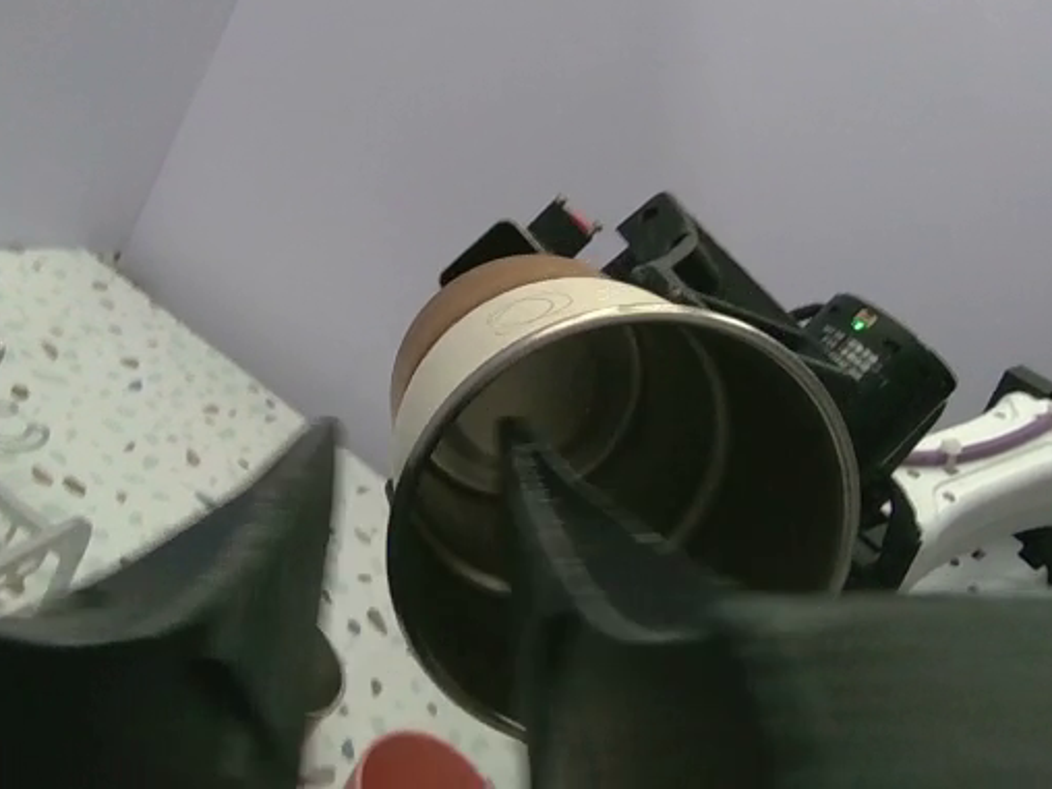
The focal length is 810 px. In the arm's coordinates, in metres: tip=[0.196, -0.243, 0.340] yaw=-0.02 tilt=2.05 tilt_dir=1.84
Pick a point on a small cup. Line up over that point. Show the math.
Small cup: at (408, 758)
Where the gripper would land: (422, 431)
Error right in the picture ≈ 0.113 m
Error up in the picture ≈ 0.183 m (measured in the arm's xy plane; from this camera angle, the point appears below the landing spot)
Picture right, in the arm's axes = (cos(yaw), sin(yaw)) = (cos(-0.02), sin(-0.02)) = (1.000, -0.020)
Picture up, in the arm's axes = (-sin(yaw), cos(yaw)) = (0.020, 1.000)
Move = error right × picture right + error up × picture up = 0.113 × (1.000, -0.020) + 0.183 × (0.020, 1.000) = (0.117, 0.181) m
Goal = tip + move = (0.196, -0.243) + (0.117, 0.181) = (0.313, -0.062) m
Distance to move = √(0.117² + 0.181²) = 0.216 m
Lined up before moving (within 0.02 m)? 0.216 ≥ 0.02, so no
